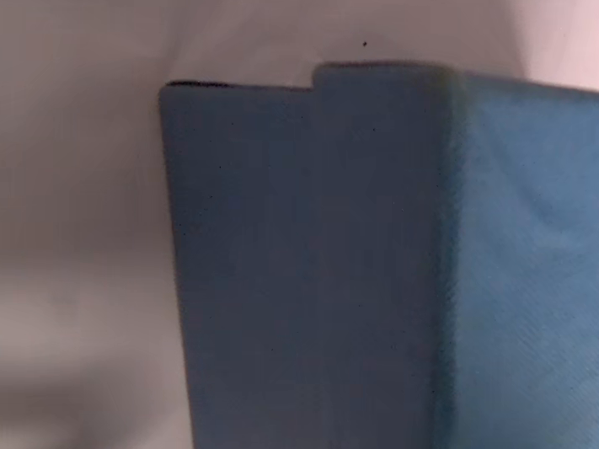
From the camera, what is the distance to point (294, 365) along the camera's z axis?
0.091 meters

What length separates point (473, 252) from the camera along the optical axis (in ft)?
0.211

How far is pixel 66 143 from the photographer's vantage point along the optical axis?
4.43 inches

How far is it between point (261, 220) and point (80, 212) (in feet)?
0.124

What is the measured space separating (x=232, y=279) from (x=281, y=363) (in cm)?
1.8

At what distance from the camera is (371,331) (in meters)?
0.074

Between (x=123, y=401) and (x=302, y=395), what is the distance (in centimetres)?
4.8

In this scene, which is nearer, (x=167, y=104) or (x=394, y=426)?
(x=394, y=426)

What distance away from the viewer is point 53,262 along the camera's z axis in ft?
0.372

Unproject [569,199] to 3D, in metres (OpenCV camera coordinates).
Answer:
(0.037, -0.004, 0.073)

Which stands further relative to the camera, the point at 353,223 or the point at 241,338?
the point at 241,338

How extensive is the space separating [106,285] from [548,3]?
0.156 metres

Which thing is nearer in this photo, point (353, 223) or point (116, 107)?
point (353, 223)

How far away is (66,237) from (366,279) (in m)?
0.063

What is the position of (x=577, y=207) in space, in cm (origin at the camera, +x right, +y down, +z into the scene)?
(3.9, -0.3, 7.4)

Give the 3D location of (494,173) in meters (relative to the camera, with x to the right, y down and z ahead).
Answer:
(0.023, -0.006, 0.064)

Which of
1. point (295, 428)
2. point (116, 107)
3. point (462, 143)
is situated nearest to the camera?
point (462, 143)

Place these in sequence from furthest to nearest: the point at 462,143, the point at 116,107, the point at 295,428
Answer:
the point at 116,107, the point at 295,428, the point at 462,143

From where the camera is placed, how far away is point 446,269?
6.3cm

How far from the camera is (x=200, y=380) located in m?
0.123

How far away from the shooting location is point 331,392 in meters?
0.082

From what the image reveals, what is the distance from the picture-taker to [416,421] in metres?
0.068

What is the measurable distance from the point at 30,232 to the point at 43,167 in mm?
11
